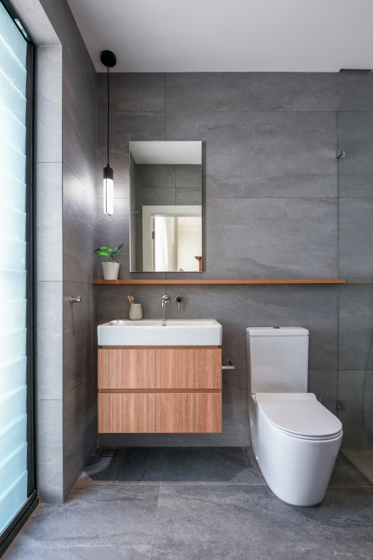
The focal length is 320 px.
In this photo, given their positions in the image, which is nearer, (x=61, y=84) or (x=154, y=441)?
(x=61, y=84)

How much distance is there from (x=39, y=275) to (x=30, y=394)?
56 centimetres

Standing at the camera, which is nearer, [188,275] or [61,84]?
[61,84]

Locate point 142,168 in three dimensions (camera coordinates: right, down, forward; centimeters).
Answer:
(-30, -76, 220)

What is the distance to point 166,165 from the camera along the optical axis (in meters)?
2.19

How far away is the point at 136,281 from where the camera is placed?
2.12 meters

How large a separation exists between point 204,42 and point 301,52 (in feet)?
2.03

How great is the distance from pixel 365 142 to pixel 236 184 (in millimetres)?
786

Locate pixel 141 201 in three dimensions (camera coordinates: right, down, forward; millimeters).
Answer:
(-307, -530, 2195)

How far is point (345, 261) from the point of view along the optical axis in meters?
2.10

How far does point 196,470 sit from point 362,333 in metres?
1.27

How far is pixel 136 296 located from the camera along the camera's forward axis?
220 cm

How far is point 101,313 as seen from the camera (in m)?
2.20

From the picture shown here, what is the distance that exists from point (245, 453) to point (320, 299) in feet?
3.67

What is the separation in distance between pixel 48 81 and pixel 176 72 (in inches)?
38.3

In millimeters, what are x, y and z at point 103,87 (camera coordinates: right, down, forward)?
(-566, -1308, 2199)

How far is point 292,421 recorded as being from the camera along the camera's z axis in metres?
1.55

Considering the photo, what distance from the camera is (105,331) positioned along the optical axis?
5.68ft

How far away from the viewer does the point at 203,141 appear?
2.20 m

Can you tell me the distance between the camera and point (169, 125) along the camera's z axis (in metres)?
2.20

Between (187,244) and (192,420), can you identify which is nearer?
(192,420)
